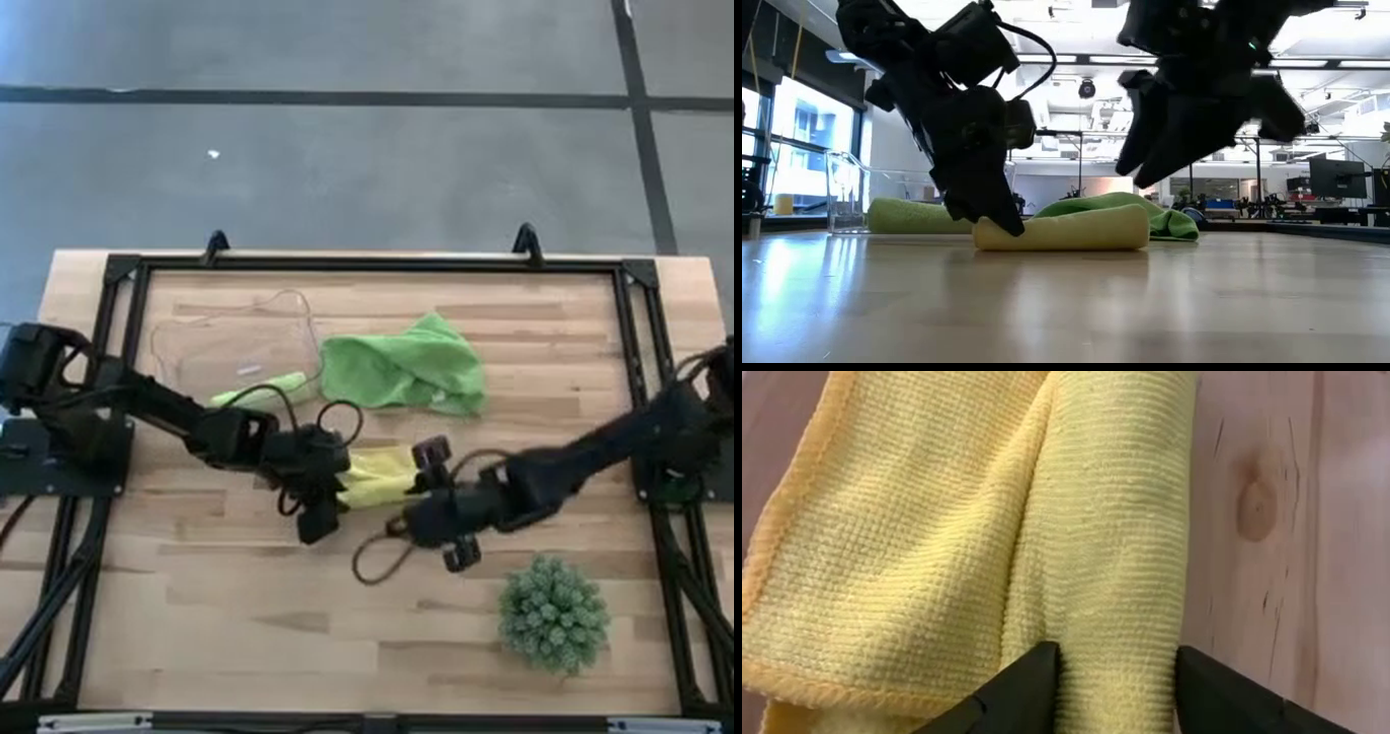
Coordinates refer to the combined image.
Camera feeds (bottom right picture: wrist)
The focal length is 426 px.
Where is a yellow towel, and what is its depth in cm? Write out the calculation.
Position in the image: (1117, 615)
Opposite edges: (742, 570), (1184, 592)
Size in pixels = sqrt((1184 - 742)**2 + (592 - 570)**2) = 443 px
True size ~ 9.6 cm
Distance = focal length * true size / size in pixels = 426 * 9.6 / 443 = 9.2 cm
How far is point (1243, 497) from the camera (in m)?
0.134
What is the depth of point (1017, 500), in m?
0.111
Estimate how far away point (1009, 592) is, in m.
0.107
